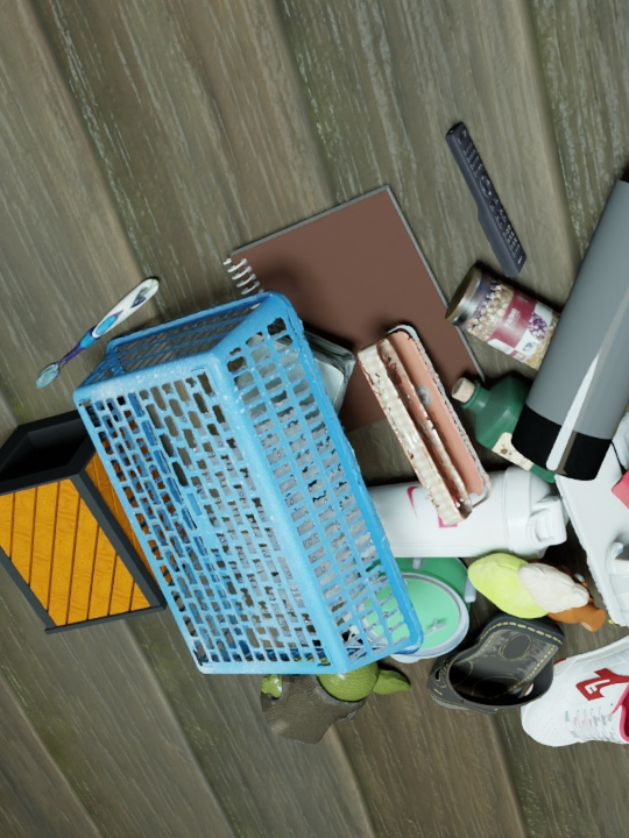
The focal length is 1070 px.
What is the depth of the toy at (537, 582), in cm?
101.8
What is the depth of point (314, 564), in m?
1.08
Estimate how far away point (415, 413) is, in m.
0.96
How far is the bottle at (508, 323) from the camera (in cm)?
96.2
